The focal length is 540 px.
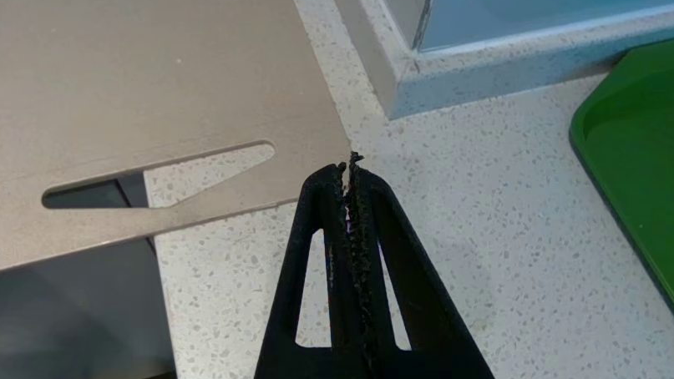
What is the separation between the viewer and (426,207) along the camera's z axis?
35.1 centimetres

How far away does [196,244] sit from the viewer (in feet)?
1.070

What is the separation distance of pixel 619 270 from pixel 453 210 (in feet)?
0.343

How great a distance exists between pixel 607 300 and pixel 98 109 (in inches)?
13.77

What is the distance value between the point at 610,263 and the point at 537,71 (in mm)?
139

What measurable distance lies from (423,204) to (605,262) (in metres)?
0.115

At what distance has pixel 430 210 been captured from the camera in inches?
13.77

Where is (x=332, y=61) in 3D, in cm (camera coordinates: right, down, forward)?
(-0.4, -9.4, 40.0)

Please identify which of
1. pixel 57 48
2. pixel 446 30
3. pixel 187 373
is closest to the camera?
pixel 187 373

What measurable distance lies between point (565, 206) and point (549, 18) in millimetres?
123

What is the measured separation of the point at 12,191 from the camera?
1.089ft

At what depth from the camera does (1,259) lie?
12.15 inches

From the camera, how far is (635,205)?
364 mm

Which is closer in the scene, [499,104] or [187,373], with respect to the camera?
[187,373]

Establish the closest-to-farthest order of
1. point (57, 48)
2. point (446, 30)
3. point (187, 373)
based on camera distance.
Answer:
point (187, 373) → point (446, 30) → point (57, 48)

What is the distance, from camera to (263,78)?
0.387 meters

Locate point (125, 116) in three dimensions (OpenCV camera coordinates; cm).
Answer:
(-14.7, -5.1, 36.4)

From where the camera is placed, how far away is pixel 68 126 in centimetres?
35.7

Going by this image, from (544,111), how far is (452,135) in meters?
0.073

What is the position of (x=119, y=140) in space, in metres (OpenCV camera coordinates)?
(-0.148, -0.033, 0.355)

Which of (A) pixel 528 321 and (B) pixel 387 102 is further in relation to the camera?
(B) pixel 387 102

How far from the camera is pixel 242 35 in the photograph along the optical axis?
1.326 ft
